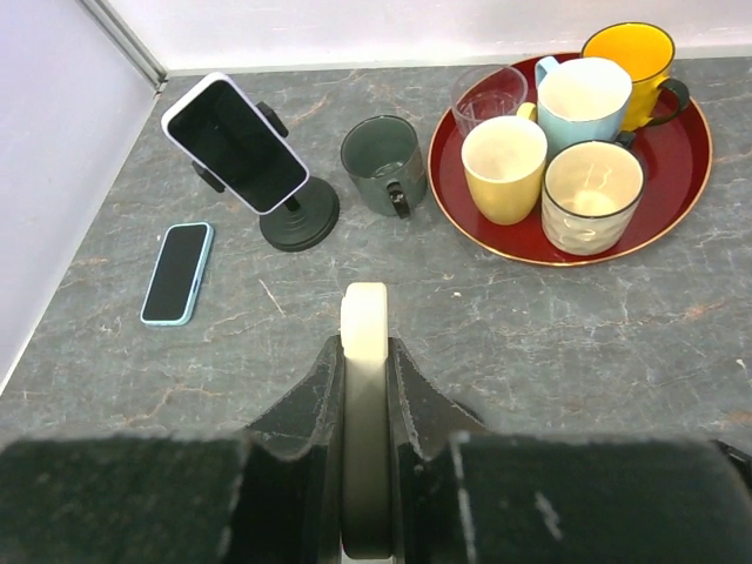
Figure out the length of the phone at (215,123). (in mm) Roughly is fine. approximately 146 mm
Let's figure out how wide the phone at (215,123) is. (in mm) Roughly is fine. approximately 73 mm
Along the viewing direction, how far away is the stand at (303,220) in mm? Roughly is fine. approximately 592 mm
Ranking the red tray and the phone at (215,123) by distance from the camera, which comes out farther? the red tray
